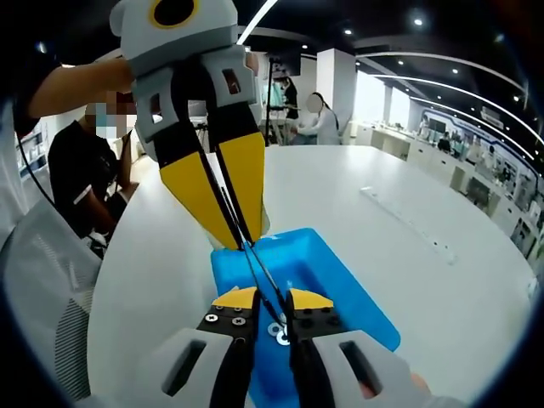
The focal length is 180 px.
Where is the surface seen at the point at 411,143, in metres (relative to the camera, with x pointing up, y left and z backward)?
(0.917, -1.946, -1.867)

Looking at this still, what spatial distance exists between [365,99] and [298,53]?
3585mm

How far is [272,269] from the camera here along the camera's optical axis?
0.702ft

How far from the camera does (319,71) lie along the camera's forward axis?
3291mm

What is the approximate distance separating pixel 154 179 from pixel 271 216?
1.315ft

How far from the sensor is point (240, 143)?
76mm

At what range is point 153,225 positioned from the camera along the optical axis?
28.0 centimetres

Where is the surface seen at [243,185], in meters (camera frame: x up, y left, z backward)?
(0.010, 0.013, -0.077)

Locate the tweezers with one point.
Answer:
[268,274]

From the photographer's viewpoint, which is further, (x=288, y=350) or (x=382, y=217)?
(x=382, y=217)

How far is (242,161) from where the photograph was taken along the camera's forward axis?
76mm

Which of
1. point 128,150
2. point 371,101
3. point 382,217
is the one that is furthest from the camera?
point 371,101

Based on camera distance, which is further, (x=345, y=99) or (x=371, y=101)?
(x=371, y=101)

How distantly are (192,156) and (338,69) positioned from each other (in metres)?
4.435

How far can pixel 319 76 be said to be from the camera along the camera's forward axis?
336.0 centimetres

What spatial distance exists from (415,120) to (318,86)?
3.703 m

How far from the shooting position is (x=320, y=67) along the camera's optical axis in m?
3.209

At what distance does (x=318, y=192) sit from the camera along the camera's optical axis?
1.313 ft
